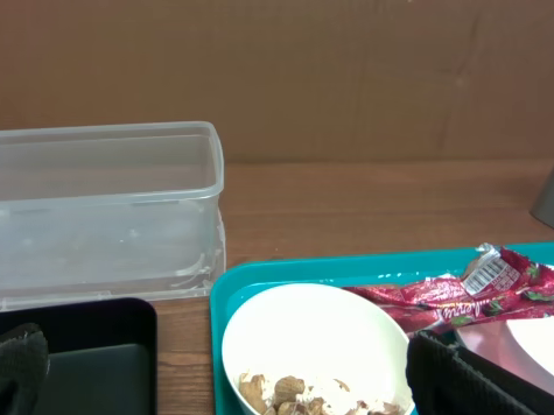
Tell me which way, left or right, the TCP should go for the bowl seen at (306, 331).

right

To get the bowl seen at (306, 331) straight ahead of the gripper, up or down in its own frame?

down

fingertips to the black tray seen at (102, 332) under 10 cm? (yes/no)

no

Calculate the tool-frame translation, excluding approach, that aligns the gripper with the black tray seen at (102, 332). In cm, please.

9.8 cm left; 14.3 cm down

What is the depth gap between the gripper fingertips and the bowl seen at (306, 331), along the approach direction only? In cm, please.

14.1 cm

